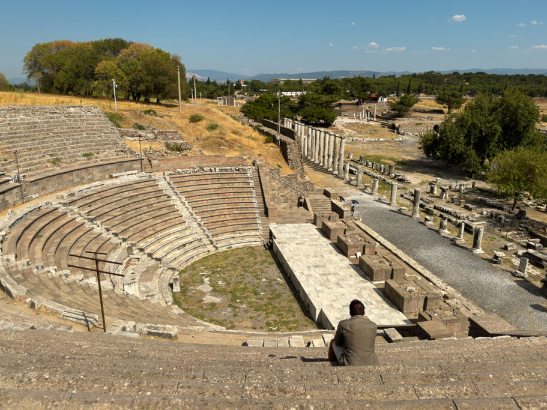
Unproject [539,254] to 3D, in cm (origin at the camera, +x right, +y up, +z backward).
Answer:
(1551, -291, -2245)

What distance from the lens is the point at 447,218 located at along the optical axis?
29.5m

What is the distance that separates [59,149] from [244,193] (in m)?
14.6

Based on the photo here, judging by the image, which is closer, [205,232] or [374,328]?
[374,328]

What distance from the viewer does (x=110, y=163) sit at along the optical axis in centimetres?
2873

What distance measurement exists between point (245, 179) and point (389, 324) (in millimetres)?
17243

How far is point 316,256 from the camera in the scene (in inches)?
879

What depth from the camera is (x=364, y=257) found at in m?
20.6

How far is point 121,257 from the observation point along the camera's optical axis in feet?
64.9

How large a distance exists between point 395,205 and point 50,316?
27.9 meters

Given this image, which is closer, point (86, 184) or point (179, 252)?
point (179, 252)

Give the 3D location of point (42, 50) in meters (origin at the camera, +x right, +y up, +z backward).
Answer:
(-32.26, 21.67, -53.02)

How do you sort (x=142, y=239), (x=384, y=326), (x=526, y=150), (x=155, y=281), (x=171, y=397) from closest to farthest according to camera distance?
1. (x=171, y=397)
2. (x=384, y=326)
3. (x=155, y=281)
4. (x=142, y=239)
5. (x=526, y=150)

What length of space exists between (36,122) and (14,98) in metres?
10.0

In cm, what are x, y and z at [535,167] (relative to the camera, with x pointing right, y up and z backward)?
(2187, 316, -3217)

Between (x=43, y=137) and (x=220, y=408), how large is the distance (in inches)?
1206

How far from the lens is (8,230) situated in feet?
58.8

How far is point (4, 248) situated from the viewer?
53.2ft

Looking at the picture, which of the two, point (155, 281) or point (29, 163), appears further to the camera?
point (29, 163)

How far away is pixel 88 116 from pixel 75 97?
13.1 m

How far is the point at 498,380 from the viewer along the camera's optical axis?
636 cm

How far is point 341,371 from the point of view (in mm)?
6632

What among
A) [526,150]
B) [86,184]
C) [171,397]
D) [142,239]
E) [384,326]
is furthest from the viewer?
[526,150]
